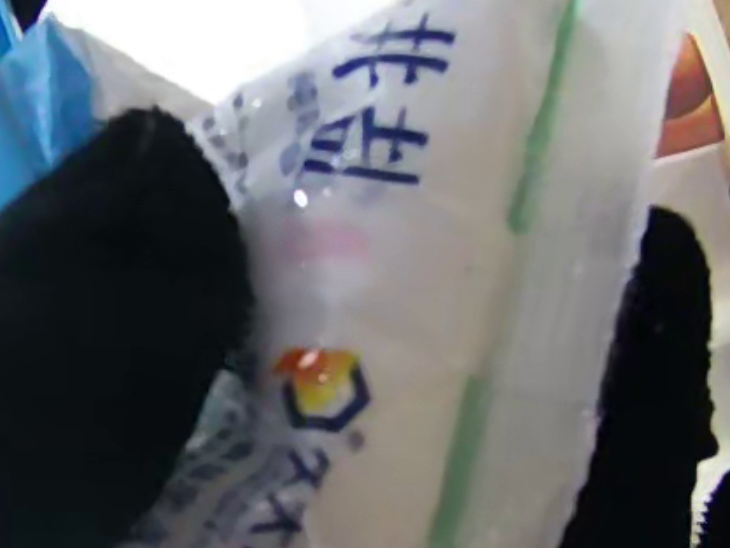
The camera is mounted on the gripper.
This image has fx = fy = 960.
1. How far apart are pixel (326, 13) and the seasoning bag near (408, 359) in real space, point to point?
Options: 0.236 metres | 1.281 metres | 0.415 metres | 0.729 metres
0.729 metres
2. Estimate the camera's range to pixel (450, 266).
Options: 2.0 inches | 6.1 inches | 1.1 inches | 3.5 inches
3.5 inches
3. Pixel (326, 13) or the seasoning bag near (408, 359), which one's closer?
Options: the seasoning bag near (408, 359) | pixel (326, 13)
the seasoning bag near (408, 359)
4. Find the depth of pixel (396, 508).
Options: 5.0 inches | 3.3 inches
3.3 inches
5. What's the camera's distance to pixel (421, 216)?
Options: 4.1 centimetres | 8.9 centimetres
8.9 centimetres
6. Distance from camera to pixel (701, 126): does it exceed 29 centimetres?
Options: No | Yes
Yes
